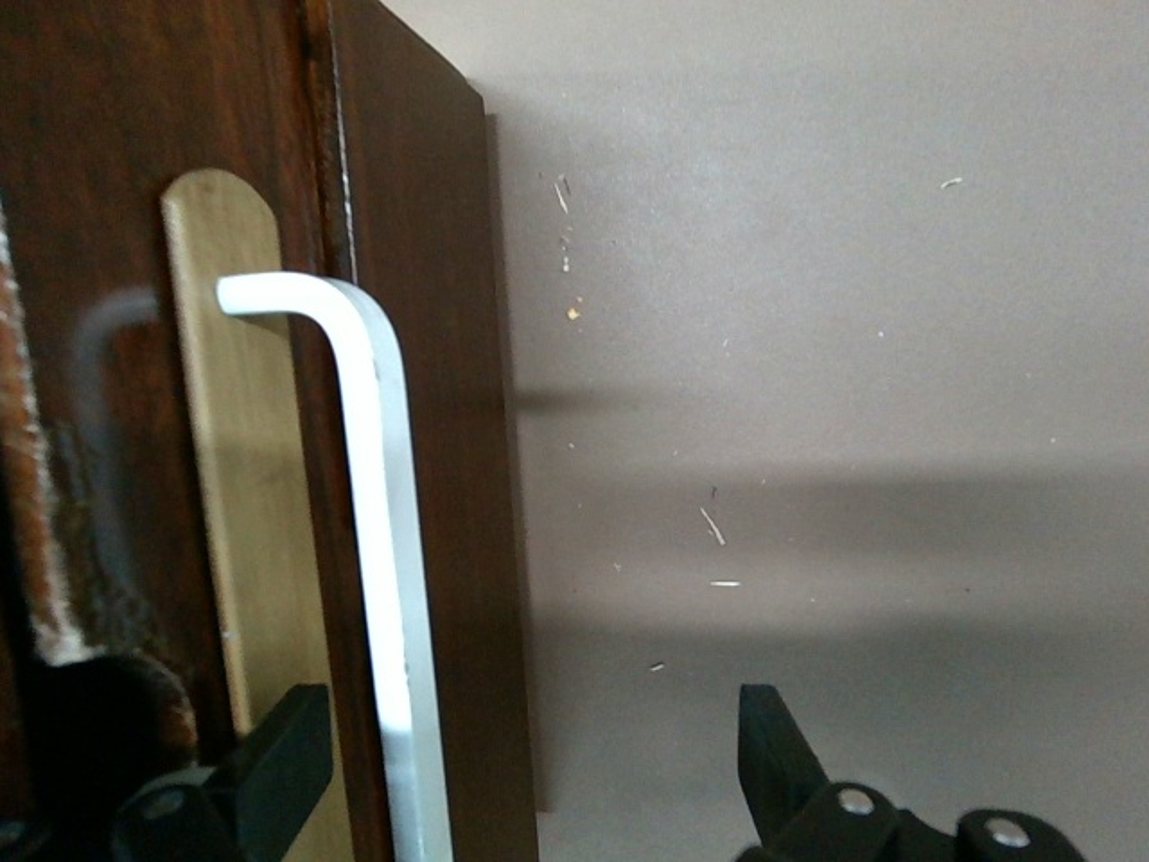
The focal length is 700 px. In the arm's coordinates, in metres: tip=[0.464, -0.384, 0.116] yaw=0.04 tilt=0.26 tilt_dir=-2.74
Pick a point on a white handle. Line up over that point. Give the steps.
White handle: pixel (388, 523)
Spot straight below the gripper: (630, 536)
Error right in the image ≈ -0.019 m
Error up in the image ≈ 0.051 m
Image right, in the arm's axes = (cos(yaw), sin(yaw)) = (cos(0.04), sin(0.04)) = (0.999, 0.040)
Image up, in the arm's axes = (-sin(yaw), cos(yaw)) = (-0.040, 0.999)
Move = error right · image right + error up · image up = -0.019 · (0.999, 0.040) + 0.051 · (-0.040, 0.999) = (-0.021, 0.050) m
Target = tip + move = (0.464, -0.384) + (-0.021, 0.050) = (0.443, -0.334) m
Distance to move = √((-0.021)² + 0.050²) = 0.054 m
Lined up already (within 0.02 m)? 0.054 ≥ 0.02, so no
